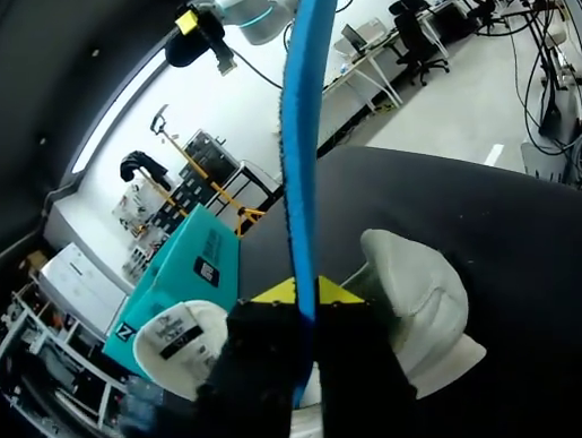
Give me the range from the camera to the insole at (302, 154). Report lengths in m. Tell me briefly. The insole at (302, 154) is at a depth of 0.07 metres.
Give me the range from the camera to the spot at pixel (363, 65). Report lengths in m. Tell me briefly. The spot at pixel (363, 65) is at a depth of 2.55 metres.
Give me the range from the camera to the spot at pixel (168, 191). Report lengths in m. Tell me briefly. The spot at pixel (168, 191) is at a depth of 2.49 metres.
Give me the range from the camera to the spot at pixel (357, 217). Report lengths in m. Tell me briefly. The spot at pixel (357, 217) is at a depth of 0.34 metres.
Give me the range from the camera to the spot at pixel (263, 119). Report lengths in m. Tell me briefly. The spot at pixel (263, 119) is at a depth of 2.86 metres.
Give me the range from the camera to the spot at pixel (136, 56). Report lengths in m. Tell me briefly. The spot at pixel (136, 56) is at a depth of 1.98 metres.
